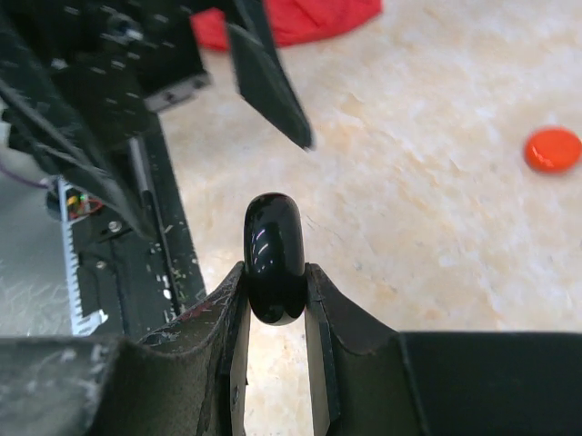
* **nearest to cam (the spot at [103, 15]|the spot at [388, 97]):** the spot at [103, 15]
* **dist the spot at [436, 400] to the spot at [224, 82]:** 52.7 cm
* **estimated depth of the spot at [371, 193]:** 39.2 cm
* **viewer distance to the spot at [224, 82]:** 50.2 cm
* **the spot at [226, 133] camera depth:** 46.9 cm
* **camera proximity the spot at [436, 400] vs the spot at [549, 282]:** the spot at [436, 400]
* **3D distance between the spot at [549, 282] and the spot at [103, 15]:** 39.4 cm
